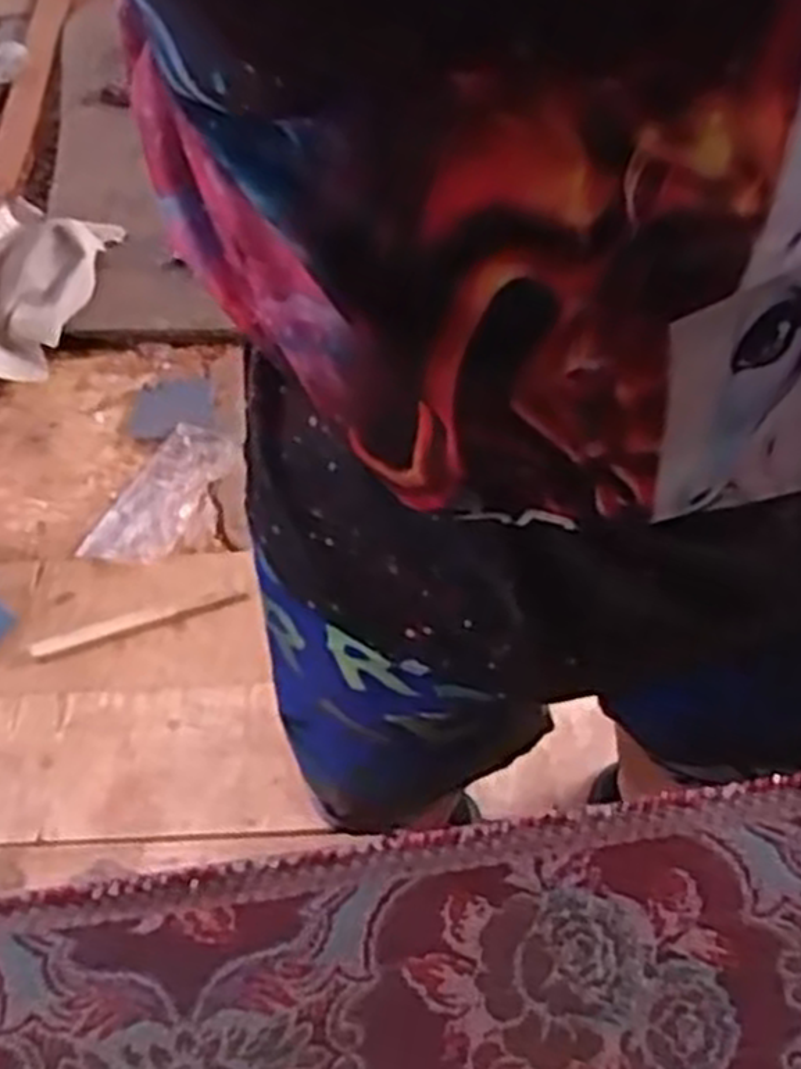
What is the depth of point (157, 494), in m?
1.404
